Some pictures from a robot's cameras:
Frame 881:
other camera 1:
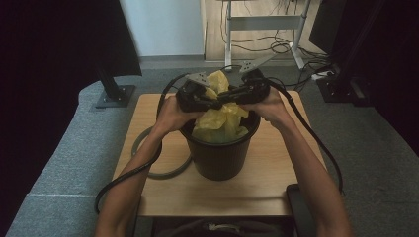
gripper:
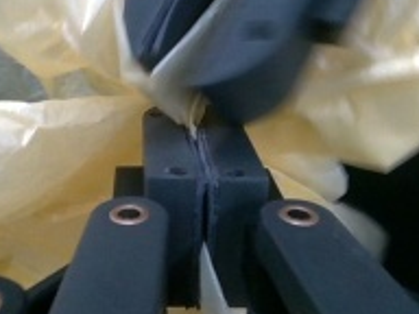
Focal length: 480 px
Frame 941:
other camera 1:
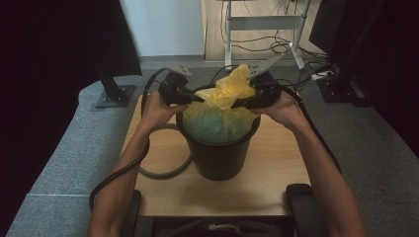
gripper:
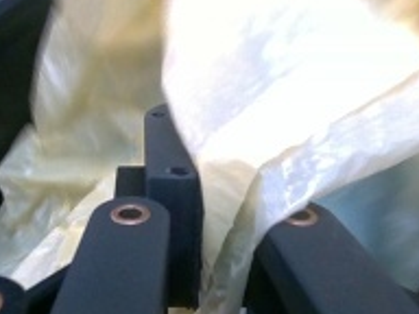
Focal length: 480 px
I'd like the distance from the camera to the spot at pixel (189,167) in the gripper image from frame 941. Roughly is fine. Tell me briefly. Roughly 9 cm.
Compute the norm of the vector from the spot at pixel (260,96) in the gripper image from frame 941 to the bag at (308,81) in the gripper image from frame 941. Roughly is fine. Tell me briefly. Around 1 cm.
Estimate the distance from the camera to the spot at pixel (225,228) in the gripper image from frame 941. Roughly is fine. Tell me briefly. Somewhere near 9 cm.
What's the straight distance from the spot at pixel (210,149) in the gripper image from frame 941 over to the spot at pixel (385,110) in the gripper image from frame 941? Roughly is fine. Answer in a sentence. I'd say 3 cm.
